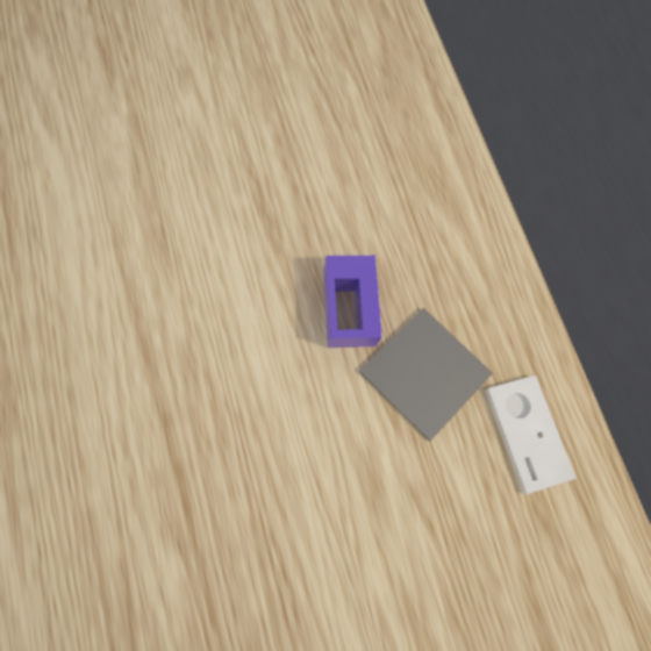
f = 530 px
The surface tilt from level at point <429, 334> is 0 deg.
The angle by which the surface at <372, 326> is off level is 0 deg.
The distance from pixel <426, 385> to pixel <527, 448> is 11 cm.
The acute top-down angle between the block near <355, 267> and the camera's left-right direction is 87 deg.
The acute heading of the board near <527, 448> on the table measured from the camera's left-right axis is 74 deg.
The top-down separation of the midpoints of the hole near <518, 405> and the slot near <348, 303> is 19 cm.
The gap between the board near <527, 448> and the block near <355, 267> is 11 cm.
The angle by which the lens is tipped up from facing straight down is 17 deg.
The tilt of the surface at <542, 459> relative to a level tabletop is 0 deg.
